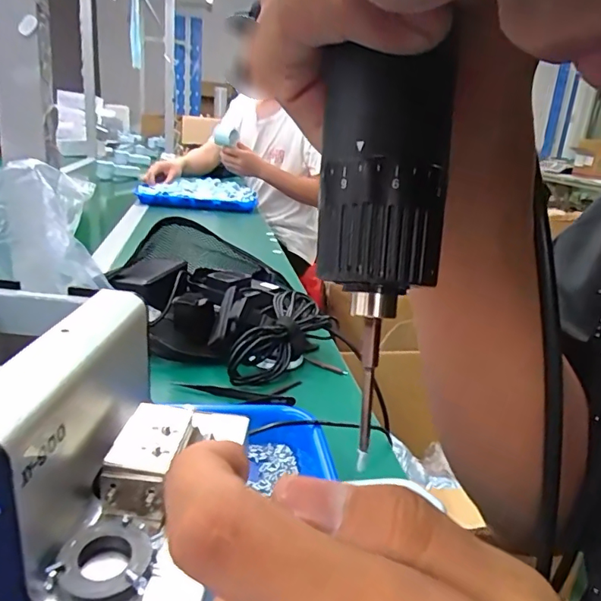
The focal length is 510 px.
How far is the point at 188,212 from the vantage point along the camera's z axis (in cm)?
142.0

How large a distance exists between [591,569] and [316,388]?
305 mm

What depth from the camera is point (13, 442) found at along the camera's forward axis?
149 millimetres

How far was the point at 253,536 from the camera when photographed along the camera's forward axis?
9.4 centimetres

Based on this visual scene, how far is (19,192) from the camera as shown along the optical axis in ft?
1.43

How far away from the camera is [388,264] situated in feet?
0.43

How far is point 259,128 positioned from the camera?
185.6cm

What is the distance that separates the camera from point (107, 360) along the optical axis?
0.687 feet

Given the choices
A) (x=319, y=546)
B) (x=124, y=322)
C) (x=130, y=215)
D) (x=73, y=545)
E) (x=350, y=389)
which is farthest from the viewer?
(x=130, y=215)

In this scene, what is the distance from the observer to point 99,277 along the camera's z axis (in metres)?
0.50

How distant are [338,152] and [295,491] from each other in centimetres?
8.5

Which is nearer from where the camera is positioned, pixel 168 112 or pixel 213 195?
pixel 213 195

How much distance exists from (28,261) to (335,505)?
0.44 metres

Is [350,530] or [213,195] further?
[213,195]

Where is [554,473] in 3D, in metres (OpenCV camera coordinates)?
(0.112, 0.077, 0.226)

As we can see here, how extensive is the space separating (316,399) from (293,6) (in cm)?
41.1

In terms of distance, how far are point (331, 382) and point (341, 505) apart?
1.356 feet

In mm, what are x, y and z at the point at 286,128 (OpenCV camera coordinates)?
(-51, -622, 1854)

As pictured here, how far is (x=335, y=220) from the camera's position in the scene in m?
0.14

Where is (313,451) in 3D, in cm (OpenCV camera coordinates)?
(1.0, 11.5, 39.1)

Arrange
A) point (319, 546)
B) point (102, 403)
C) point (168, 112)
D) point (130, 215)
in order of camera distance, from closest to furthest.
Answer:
point (319, 546) → point (102, 403) → point (130, 215) → point (168, 112)

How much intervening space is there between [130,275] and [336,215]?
506mm

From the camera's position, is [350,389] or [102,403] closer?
[102,403]
